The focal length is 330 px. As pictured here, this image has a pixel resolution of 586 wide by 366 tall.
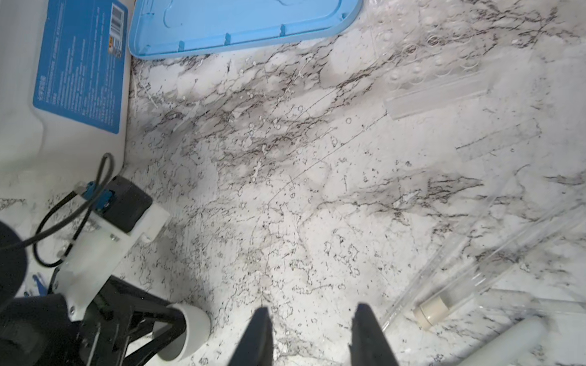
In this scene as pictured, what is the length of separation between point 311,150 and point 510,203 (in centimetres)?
16.5

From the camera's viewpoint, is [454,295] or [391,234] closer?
[454,295]

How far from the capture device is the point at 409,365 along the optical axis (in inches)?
10.14

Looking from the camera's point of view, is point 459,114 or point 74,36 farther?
point 74,36

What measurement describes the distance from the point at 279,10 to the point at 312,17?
4.5cm

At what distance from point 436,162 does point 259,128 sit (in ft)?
0.58

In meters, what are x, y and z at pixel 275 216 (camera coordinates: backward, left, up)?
(-0.326, 0.016, -0.028)

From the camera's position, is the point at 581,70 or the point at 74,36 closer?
the point at 581,70

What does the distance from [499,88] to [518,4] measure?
69 millimetres

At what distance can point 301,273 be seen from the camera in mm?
305

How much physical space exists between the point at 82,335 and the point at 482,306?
0.908 feet

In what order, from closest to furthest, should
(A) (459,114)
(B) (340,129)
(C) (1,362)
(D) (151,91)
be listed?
(C) (1,362), (A) (459,114), (B) (340,129), (D) (151,91)

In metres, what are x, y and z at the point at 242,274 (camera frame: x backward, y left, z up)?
(-0.334, 0.047, -0.080)

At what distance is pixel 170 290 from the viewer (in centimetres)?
37.2

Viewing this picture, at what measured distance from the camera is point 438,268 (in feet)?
0.83

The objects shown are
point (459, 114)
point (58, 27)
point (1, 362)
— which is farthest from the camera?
point (58, 27)

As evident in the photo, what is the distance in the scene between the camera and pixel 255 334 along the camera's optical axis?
0.283 feet

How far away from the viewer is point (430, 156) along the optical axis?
266 mm

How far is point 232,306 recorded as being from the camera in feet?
1.10

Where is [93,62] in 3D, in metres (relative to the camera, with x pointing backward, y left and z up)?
(-0.403, 0.244, 0.139)

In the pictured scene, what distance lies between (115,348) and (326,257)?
166 millimetres

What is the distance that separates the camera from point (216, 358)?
1.095 feet

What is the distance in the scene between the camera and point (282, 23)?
34.6cm
